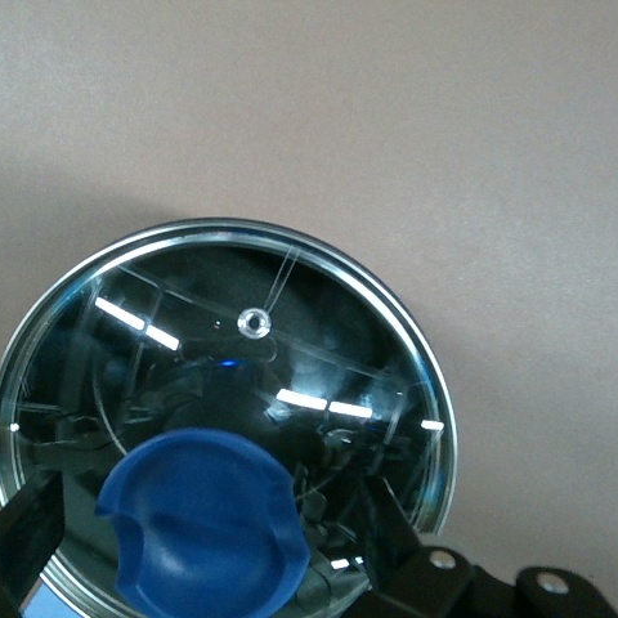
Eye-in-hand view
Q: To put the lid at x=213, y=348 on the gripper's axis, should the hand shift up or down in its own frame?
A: Up.
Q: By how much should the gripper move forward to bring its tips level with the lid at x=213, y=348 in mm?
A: 48 mm.
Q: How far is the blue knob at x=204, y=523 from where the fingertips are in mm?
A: 29 mm.
